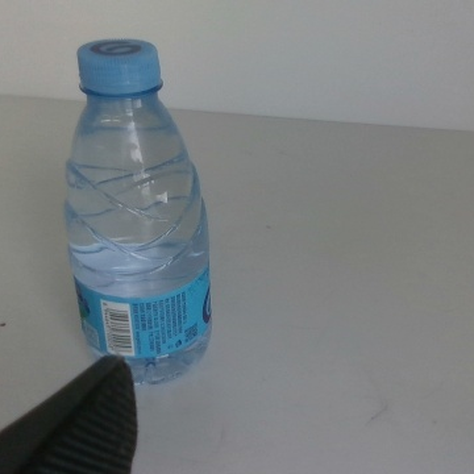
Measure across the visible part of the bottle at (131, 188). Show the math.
True span ≈ 16.2 cm
Endpoints: (115, 40), (154, 382)
Span in pixels = √((154 - 115)² + (382 - 40)²) = 344 px
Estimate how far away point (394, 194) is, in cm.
49.1
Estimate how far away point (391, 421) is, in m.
0.287
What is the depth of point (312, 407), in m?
0.291
